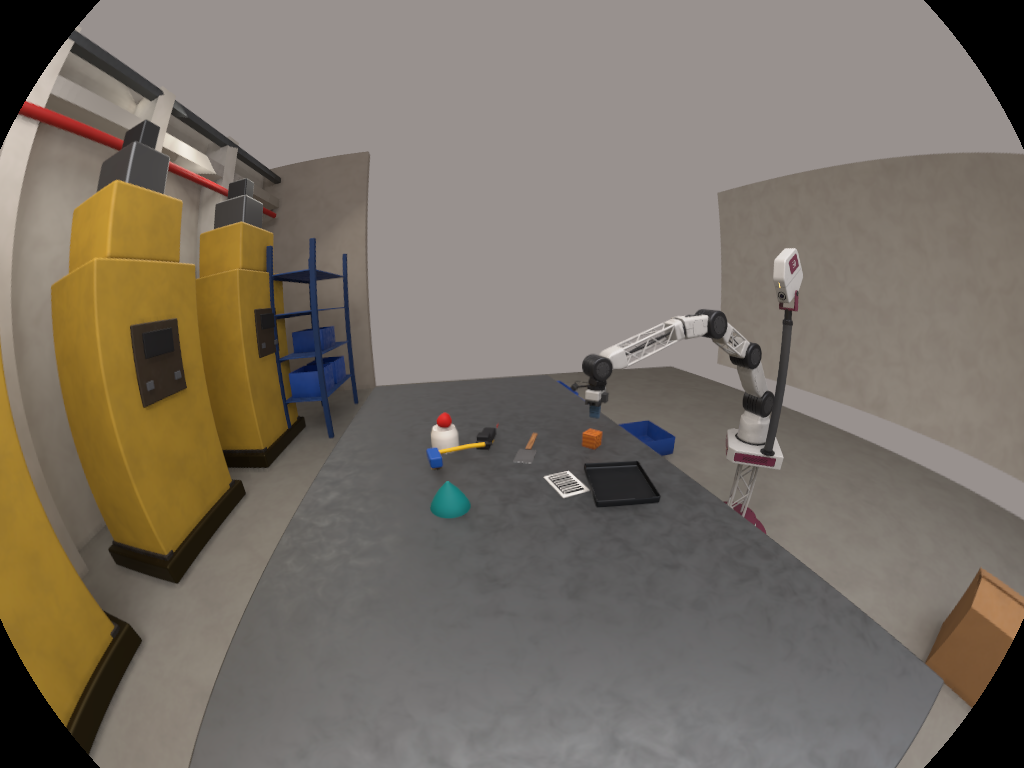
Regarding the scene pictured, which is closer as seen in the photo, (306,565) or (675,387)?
(306,565)

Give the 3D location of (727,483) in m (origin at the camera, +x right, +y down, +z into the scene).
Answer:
(1.814, 0.837, 2.376)

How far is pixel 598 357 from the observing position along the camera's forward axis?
1211mm

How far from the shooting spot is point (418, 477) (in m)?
1.099

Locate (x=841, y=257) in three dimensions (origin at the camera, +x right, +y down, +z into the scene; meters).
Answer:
(5.743, -2.205, 3.615)

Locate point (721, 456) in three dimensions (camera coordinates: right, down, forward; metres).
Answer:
(2.058, 0.712, 2.848)

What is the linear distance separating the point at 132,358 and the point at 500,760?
95.67 inches

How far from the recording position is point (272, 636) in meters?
0.416

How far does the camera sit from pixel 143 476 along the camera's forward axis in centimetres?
108.0

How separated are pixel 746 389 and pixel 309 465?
3.582 meters

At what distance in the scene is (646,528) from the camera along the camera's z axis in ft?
2.611

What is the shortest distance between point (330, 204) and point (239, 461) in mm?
4451

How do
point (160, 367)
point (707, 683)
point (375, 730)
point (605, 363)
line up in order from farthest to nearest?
1. point (160, 367)
2. point (605, 363)
3. point (707, 683)
4. point (375, 730)

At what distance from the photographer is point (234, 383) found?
251.0cm

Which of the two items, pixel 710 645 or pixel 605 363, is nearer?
pixel 710 645

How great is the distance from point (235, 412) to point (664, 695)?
3725 millimetres

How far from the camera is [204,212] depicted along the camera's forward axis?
2.732 m

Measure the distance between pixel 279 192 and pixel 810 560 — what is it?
817.4 cm

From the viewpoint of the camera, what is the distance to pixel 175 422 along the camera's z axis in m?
1.467

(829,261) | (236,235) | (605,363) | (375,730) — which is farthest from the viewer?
(829,261)

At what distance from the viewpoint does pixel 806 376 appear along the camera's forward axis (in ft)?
15.727

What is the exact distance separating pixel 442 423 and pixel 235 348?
266.0cm

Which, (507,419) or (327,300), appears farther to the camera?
(327,300)
